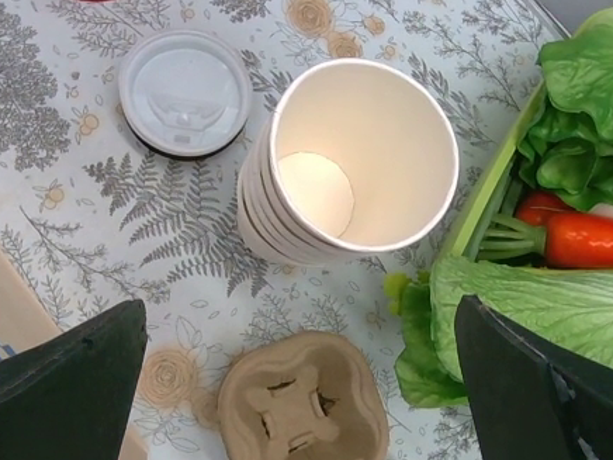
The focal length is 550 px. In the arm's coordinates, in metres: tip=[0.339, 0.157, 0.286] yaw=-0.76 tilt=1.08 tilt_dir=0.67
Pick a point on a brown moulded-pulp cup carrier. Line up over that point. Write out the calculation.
Brown moulded-pulp cup carrier: at (302, 415)
Spot straight below the gripper: (211, 334)
Gap right in the picture ≈ 0.064 m
Gap up in the picture ≈ -0.058 m
Picture right, in the arm's axes = (cos(yaw), sin(yaw)) = (cos(-0.76), sin(-0.76)) = (0.725, -0.689)
Picture up, in the arm's axes = (-sin(yaw), cos(yaw)) = (0.689, 0.725)
Move = gap right * picture right + gap up * picture up = 0.064 * (0.725, -0.689) + (-0.058) * (0.689, 0.725) = (0.006, -0.086) m
New position = tip + move = (0.339, 0.157) + (0.006, -0.086) = (0.345, 0.071) m
Length of the move = sqrt(0.006^2 + (-0.086)^2) = 0.086 m
Lined up before moving (within 0.02 m)? 0.086 >= 0.02, so no
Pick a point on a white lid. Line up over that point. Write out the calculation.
White lid: at (184, 85)
Spot straight below the gripper: (211, 334)
Gap right in the picture ≈ -0.028 m
Gap up in the picture ≈ 0.176 m
Picture right, in the arm's axes = (cos(yaw), sin(yaw)) = (cos(-0.76), sin(-0.76)) = (0.725, -0.689)
Picture up, in the arm's axes = (-sin(yaw), cos(yaw)) = (0.689, 0.725)
Move = gap right * picture right + gap up * picture up = -0.028 * (0.725, -0.689) + 0.176 * (0.689, 0.725) = (0.101, 0.147) m
New position = tip + move = (0.339, 0.157) + (0.101, 0.147) = (0.440, 0.304) m
Length of the move = sqrt(0.101^2 + 0.147^2) = 0.178 m
Lined up before moving (within 0.02 m)? 0.178 >= 0.02, so no
